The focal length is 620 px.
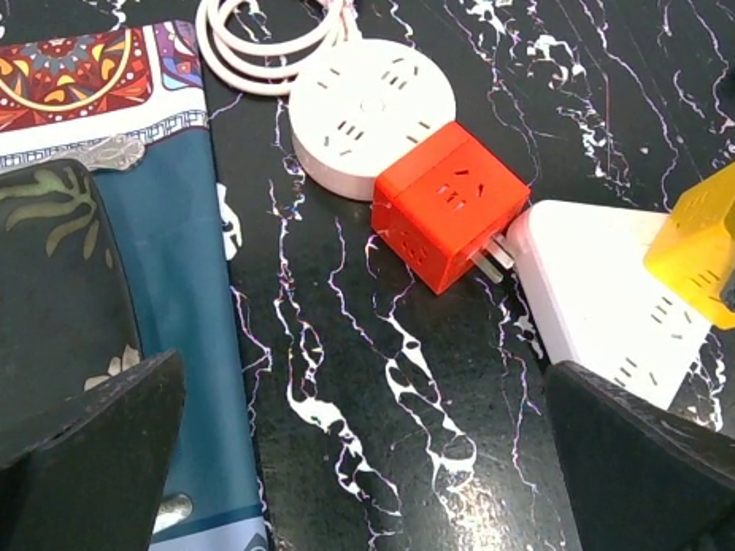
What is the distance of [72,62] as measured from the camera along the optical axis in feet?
1.312

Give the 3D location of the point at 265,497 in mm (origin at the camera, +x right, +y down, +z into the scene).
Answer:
(-52, 114, 316)

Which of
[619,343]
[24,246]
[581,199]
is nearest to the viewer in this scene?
[619,343]

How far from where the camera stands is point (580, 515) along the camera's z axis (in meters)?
0.126

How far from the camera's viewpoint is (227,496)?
0.996 ft

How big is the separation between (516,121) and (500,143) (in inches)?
0.83

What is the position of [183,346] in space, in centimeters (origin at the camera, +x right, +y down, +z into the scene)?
(-9.9, 3.9, 33.6)

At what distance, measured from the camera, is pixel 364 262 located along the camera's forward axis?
366 millimetres

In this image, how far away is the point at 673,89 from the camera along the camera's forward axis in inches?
16.49

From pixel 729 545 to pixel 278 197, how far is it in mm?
331

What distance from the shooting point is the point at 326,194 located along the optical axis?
382 millimetres

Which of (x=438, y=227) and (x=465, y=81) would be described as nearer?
(x=438, y=227)

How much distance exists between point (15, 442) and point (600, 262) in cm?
29.3

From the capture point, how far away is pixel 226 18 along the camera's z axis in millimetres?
427

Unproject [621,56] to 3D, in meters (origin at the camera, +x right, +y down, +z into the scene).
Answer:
(0.177, -0.152, 0.428)

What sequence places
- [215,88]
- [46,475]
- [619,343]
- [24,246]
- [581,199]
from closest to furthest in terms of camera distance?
[46,475]
[619,343]
[24,246]
[581,199]
[215,88]

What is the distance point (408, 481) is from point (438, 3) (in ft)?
1.070

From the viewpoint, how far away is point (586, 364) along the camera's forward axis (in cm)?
30.4

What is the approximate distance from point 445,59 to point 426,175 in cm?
14.1

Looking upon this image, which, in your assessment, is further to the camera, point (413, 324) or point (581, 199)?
point (581, 199)

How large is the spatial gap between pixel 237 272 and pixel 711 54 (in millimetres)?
360

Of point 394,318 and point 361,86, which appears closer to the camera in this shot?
point 394,318

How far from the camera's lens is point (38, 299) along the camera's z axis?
1.114 feet
